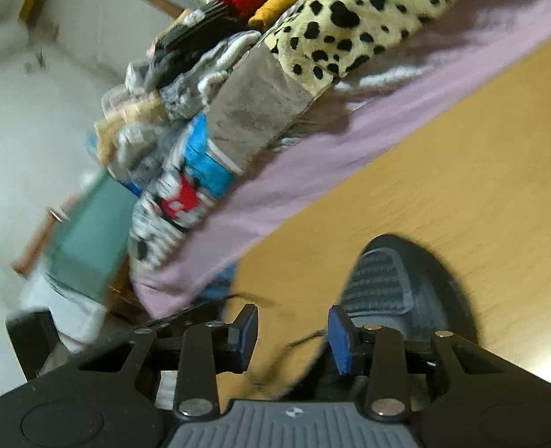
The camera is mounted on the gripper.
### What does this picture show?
A black gripper is over a tan surface with a dark object between its fingers, near a pile of mixed fabrics and a light purple cloth.

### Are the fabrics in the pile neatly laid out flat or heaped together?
They are heaped together.

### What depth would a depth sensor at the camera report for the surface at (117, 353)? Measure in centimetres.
7.5 cm

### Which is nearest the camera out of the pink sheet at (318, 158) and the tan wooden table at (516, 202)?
the tan wooden table

